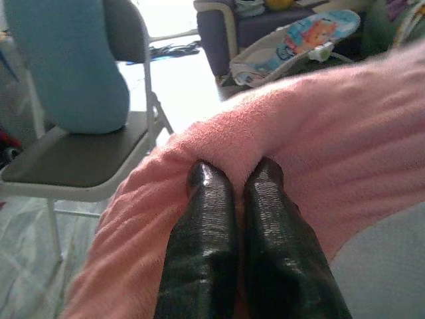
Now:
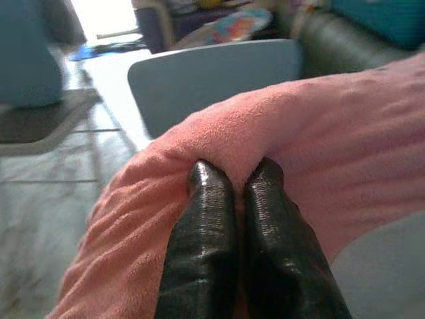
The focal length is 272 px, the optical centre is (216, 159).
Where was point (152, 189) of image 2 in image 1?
moved
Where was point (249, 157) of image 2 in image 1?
moved
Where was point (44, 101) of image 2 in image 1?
[105, 128]
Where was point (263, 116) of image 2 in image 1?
moved
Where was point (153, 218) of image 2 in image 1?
moved
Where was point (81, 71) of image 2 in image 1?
[149, 95]
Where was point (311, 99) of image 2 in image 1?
moved
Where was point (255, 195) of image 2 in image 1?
on the gripper
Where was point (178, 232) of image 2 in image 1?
on the gripper
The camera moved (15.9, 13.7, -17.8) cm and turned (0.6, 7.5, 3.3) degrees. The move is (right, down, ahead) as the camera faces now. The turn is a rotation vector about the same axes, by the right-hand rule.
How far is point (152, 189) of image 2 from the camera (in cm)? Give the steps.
In image 1: it moved, so can't triangulate
Depth by eye: about 10.6 cm
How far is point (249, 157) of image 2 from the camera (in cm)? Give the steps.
In image 1: it moved, so can't triangulate
Depth by eye: about 8.3 cm
